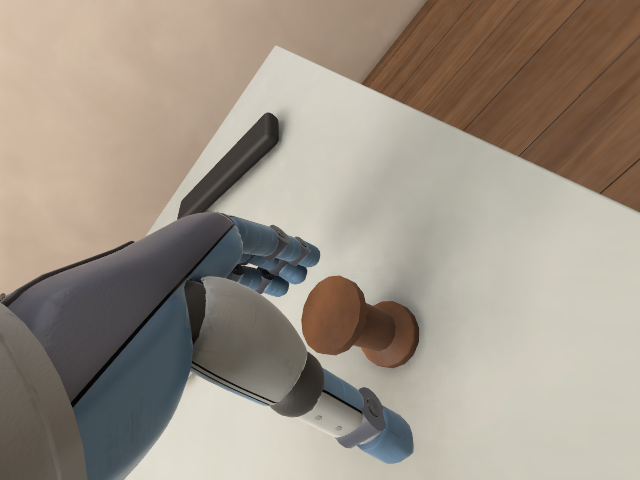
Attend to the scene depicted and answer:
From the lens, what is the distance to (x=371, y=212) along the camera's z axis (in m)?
0.22

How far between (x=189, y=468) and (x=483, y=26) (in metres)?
1.61

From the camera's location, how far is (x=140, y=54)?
128.8cm

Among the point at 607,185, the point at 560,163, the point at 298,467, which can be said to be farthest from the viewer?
the point at 560,163

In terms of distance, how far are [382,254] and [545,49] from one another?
1234mm

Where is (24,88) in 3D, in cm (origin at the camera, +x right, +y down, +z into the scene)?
(-116.4, -59.7, 122.2)

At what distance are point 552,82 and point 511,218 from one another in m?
1.11

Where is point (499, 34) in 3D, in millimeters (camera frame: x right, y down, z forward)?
(673, -770, 1162)

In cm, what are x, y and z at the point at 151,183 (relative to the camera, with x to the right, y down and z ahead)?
(-87.1, -29.2, 160.4)

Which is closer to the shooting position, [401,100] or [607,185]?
[607,185]

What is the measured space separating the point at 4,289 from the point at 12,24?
130.1 cm

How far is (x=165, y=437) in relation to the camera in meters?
0.30

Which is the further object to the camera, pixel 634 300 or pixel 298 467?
pixel 298 467

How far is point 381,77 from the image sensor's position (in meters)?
1.59

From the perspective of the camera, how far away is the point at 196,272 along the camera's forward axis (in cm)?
8.3

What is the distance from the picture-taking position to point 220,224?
0.11m

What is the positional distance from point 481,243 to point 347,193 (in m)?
0.12

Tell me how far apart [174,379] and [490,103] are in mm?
1285

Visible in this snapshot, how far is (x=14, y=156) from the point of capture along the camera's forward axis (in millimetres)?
1335

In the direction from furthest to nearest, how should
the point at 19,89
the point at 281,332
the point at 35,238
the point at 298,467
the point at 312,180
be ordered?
the point at 35,238 > the point at 19,89 > the point at 312,180 > the point at 298,467 > the point at 281,332

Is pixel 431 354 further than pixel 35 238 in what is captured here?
No

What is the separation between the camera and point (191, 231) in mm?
94

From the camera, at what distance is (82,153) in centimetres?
141.8
